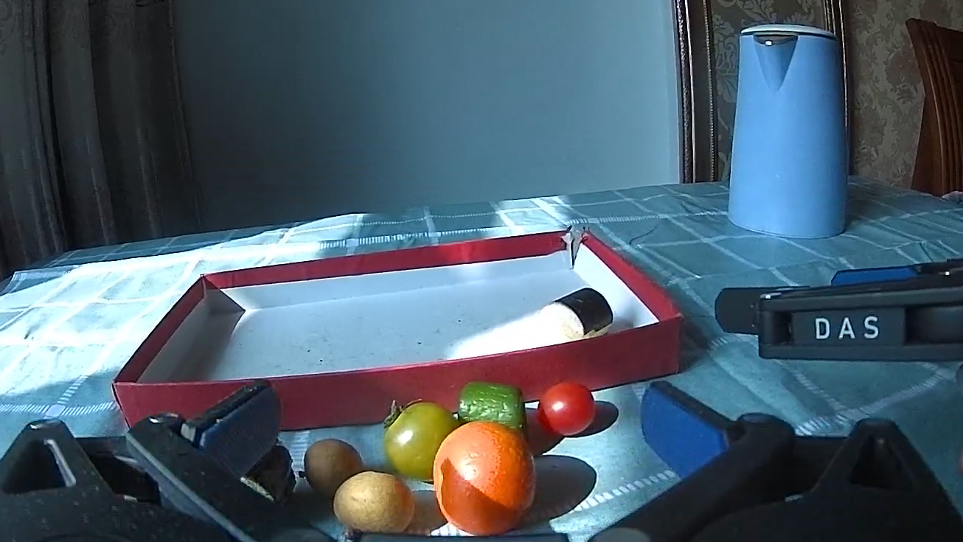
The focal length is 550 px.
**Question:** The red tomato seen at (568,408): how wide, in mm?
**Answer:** Somewhere near 27 mm.

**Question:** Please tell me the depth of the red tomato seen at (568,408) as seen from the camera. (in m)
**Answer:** It's 0.246 m away.

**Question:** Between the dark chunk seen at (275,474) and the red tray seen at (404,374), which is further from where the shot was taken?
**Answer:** That's the red tray.

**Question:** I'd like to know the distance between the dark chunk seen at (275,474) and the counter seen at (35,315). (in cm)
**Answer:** The distance is about 42.9 cm.

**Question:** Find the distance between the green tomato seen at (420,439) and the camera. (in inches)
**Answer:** It's roughly 8.5 in from the lens.

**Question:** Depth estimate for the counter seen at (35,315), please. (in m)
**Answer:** It's 0.432 m away.

